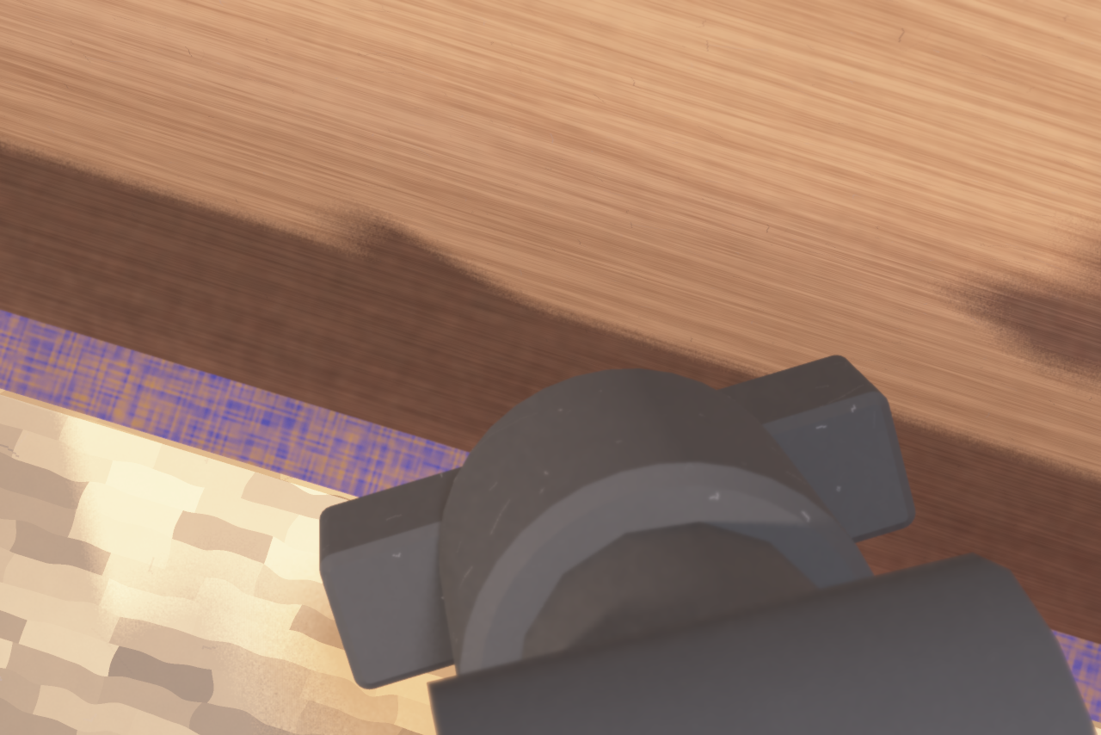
pixel [528, 213]/pixel [801, 112] farther from lens = pixel [528, 213]
depth difference (pixel [696, 430] farther than pixel [504, 729]) (inches) = 4.1
farther from viewpoint pixel [279, 22] vs pixel [784, 405] = pixel [279, 22]
pixel [626, 533] depth from viewpoint (inches) = 13.5
Distance (pixel [279, 22], pixel [504, 729]) (inches) = 16.5
pixel [801, 112] → pixel [696, 430] length (inches) = 9.5
line length pixel [784, 405] to pixel [626, 533] (inches) = 3.6
